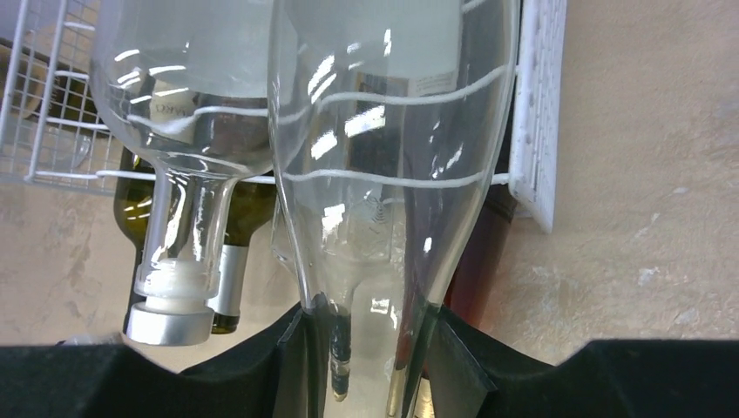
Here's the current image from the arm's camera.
Give the depth of pixel <143, 111> relative to the camera.

5.9 inches

What's the camera depth reading for pixel <434, 194>?

4.7 inches

Depth of pixel <628, 201> from the viewer?

8.8 inches

